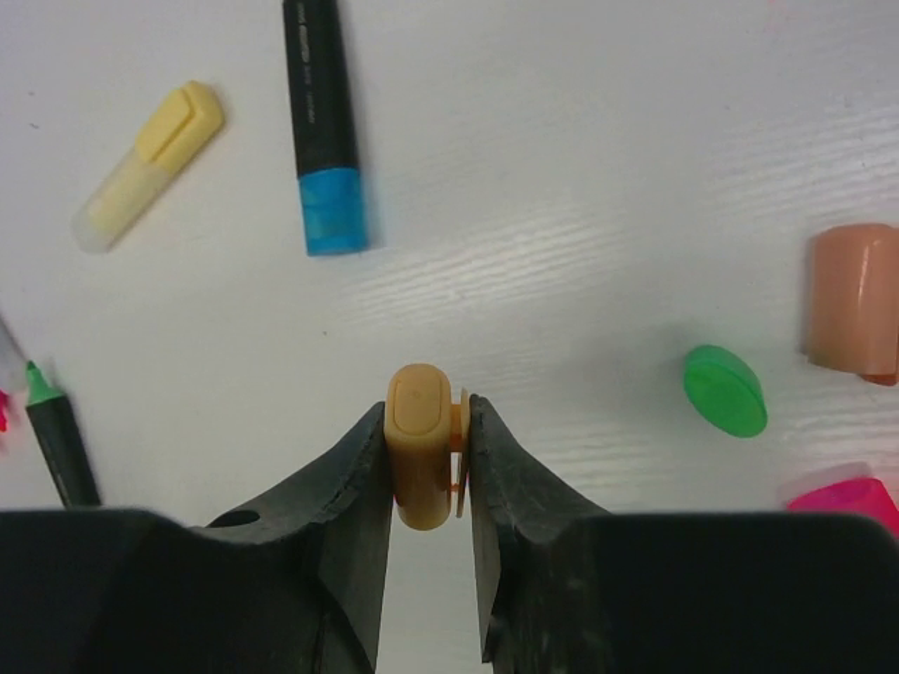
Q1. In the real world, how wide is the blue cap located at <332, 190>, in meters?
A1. Around 0.025 m

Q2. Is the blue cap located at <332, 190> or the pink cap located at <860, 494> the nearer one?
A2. The pink cap

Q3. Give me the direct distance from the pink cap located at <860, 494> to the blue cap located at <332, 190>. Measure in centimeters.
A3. Around 20.5 cm

